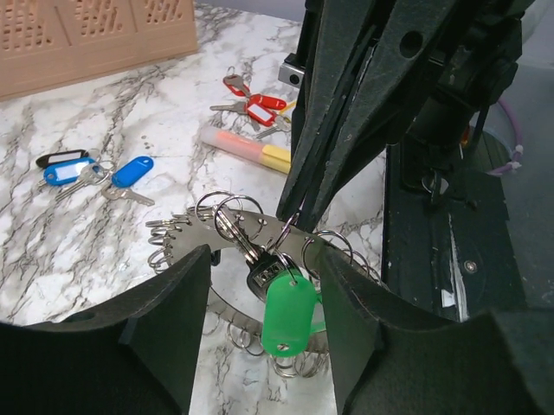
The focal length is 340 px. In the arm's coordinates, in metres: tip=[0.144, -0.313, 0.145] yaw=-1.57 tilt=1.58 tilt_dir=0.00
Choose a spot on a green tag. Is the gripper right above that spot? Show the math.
Green tag: at (291, 302)
Spot straight below the gripper: (263, 270)
Offset right in the image ≈ 0.013 m
Offset up in the image ≈ -0.013 m
Image right, in the arm's axes = (cos(yaw), sin(yaw)) = (cos(-1.57), sin(-1.57)) = (0.001, -1.000)
Image up, in the arm's axes = (-sin(yaw), cos(yaw)) = (1.000, 0.001)
Move = offset right · image right + offset up · image up = 0.013 · (0.001, -1.000) + (-0.013) · (1.000, 0.001) = (-0.013, -0.013) m
Goal = tip + move = (0.144, -0.313) + (-0.013, -0.013) = (0.131, -0.326) m
Distance to move = √((-0.013)² + (-0.013)²) = 0.018 m
Lined up (within 0.02 m)? 0.018 < 0.02, so yes
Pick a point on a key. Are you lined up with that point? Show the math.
Key: at (110, 192)
Spot straight below the gripper: (263, 270)
Offset right in the image ≈ -0.149 m
Offset up in the image ≈ 0.144 m
Image right, in the arm's axes = (cos(yaw), sin(yaw)) = (cos(-1.57), sin(-1.57)) = (0.001, -1.000)
Image up, in the arm's axes = (-sin(yaw), cos(yaw)) = (1.000, 0.001)
Move = offset right · image right + offset up · image up = -0.149 · (0.001, -1.000) + 0.144 · (1.000, 0.001) = (0.144, 0.149) m
Goal = tip + move = (0.144, -0.313) + (0.144, 0.149) = (0.288, -0.164) m
Distance to move = √(0.144² + 0.149²) = 0.207 m
Lined up (within 0.02 m)? 0.207 ≥ 0.02, so no
